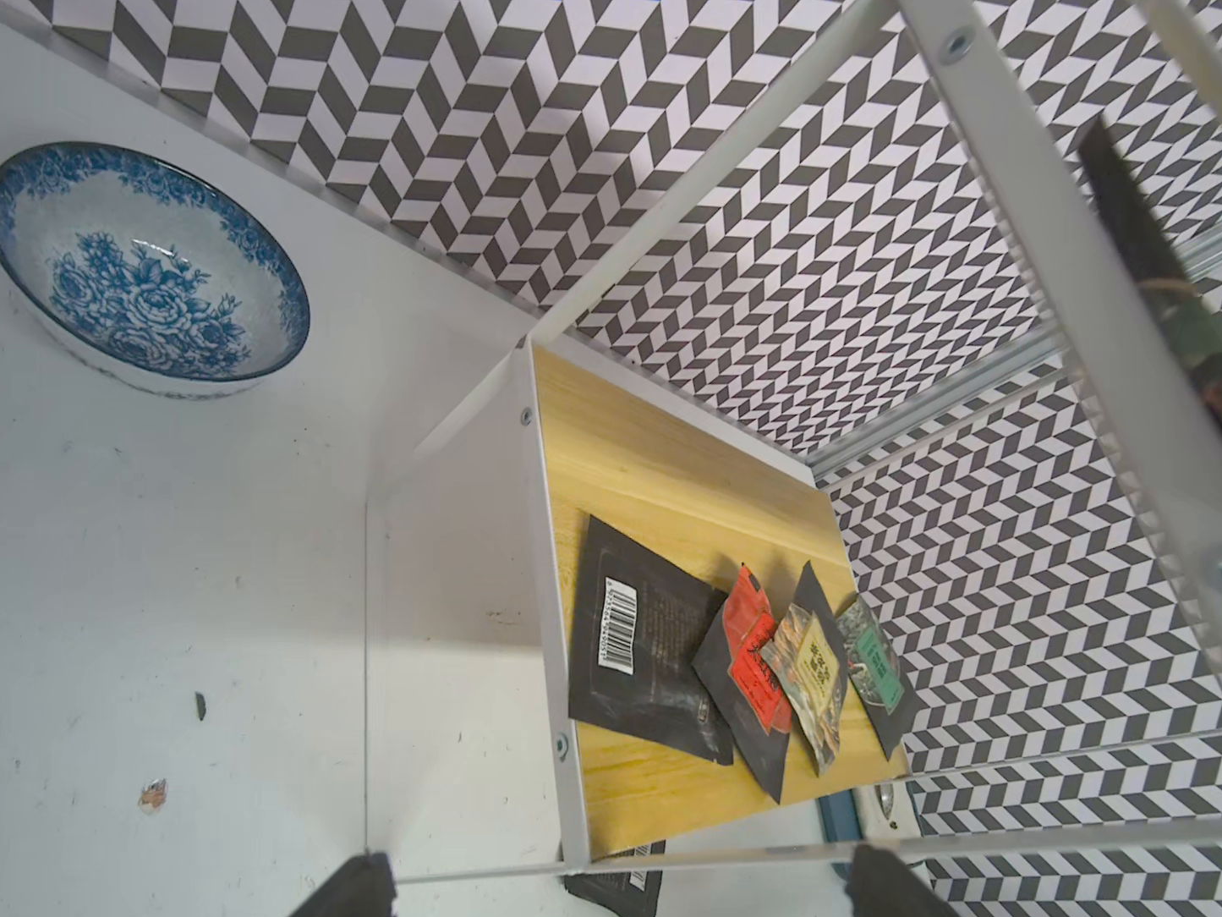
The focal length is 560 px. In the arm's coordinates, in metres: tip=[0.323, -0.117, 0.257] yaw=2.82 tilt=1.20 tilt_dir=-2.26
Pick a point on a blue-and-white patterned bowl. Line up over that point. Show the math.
Blue-and-white patterned bowl: at (156, 279)
Spot straight below the gripper: (210, 904)
Gap right in the picture ≈ -0.118 m
Gap up in the picture ≈ 0.257 m
Picture right, in the arm's axes = (cos(yaw), sin(yaw)) = (cos(2.82), sin(2.82)) = (-0.949, 0.316)
Picture up, in the arm's axes = (-sin(yaw), cos(yaw)) = (-0.316, -0.949)
Move = gap right · picture right + gap up · picture up = -0.118 · (-0.949, 0.316) + 0.257 · (-0.316, -0.949) = (0.031, -0.281) m
Goal = tip + move = (0.323, -0.117) + (0.031, -0.281) = (0.354, -0.398) m
Distance to move = √(0.031² + (-0.281)²) = 0.283 m
Lined up before the move (within 0.02 m)? 0.283 ≥ 0.02, so no
